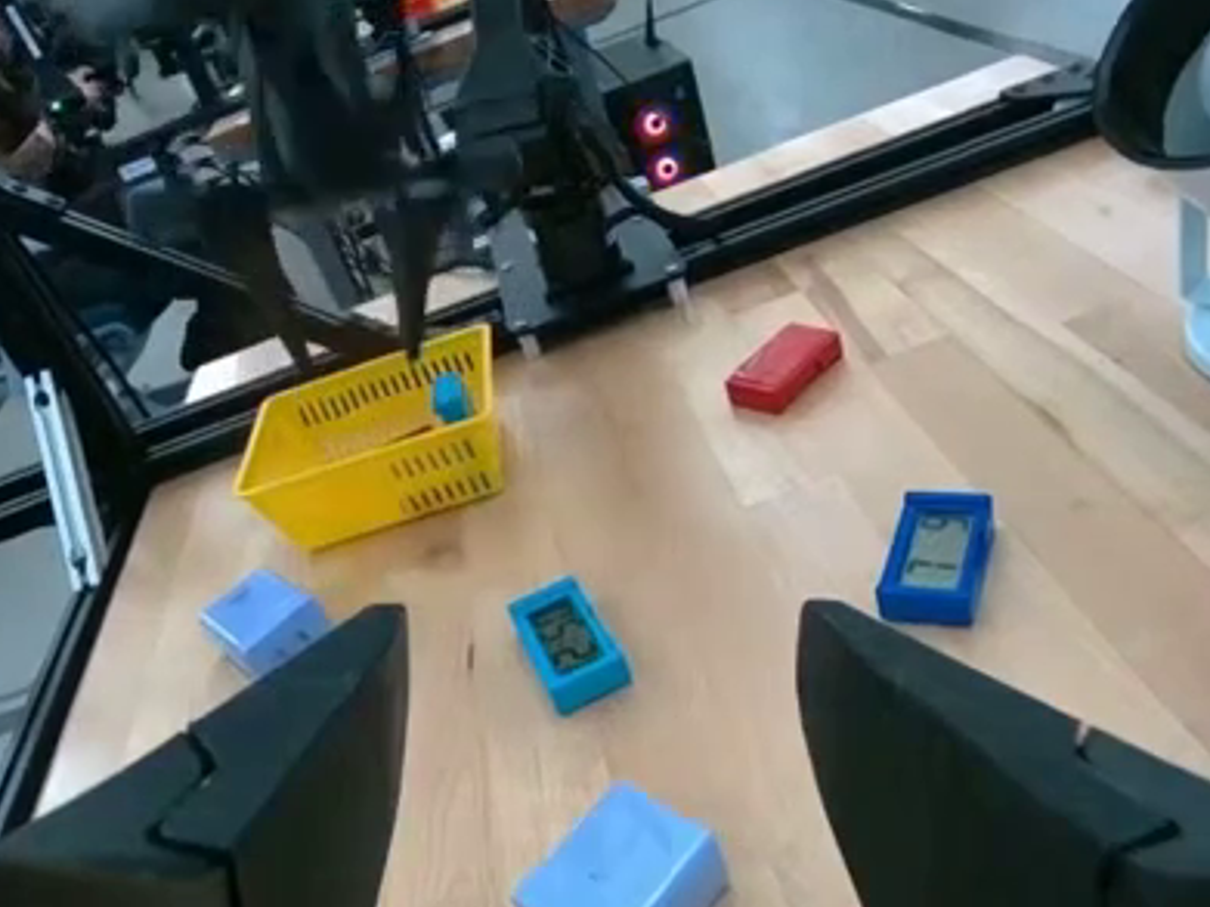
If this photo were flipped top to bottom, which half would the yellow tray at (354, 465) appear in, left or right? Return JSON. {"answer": "left"}
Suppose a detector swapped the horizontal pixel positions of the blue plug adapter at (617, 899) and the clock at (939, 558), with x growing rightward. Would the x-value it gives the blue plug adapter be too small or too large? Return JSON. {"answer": "too large"}
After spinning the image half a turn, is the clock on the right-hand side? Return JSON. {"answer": "no"}
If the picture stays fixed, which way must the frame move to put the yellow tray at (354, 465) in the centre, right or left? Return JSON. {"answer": "left"}
